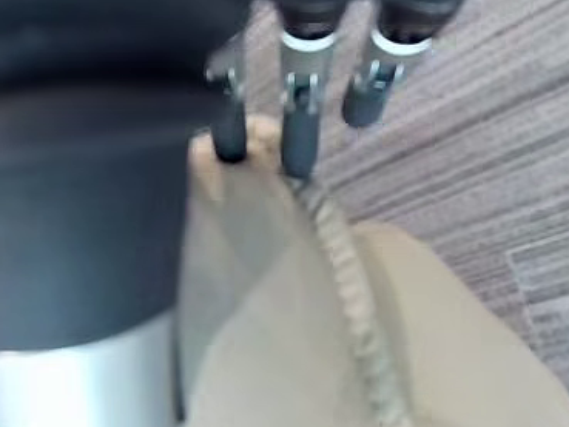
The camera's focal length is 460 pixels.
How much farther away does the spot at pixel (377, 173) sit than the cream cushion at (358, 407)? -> Approximately 58.8 cm.
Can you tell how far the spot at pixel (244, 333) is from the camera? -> About 10.7 cm from the camera.
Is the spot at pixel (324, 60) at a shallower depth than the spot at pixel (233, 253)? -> Nope
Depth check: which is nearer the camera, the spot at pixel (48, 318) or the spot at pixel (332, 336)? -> Looks like the spot at pixel (48, 318).
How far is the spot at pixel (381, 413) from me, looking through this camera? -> Somewhere near 11.1 cm.
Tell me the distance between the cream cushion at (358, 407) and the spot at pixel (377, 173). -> The distance is about 60.8 cm.
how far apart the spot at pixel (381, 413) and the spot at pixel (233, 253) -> Around 5.3 cm.
